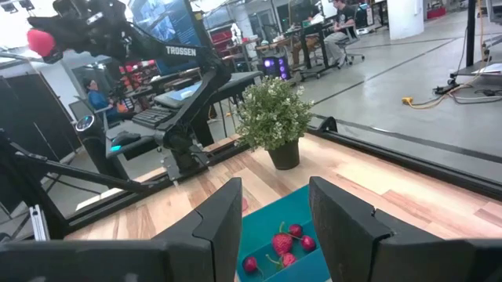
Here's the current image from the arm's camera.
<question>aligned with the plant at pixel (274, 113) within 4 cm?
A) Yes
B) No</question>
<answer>B)</answer>
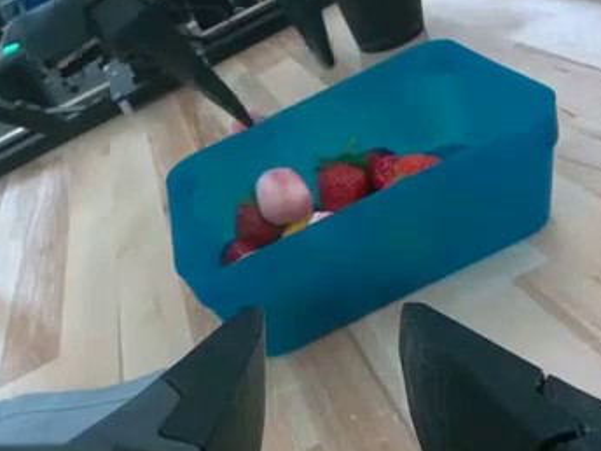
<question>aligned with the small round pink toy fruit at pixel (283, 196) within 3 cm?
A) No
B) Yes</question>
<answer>A)</answer>
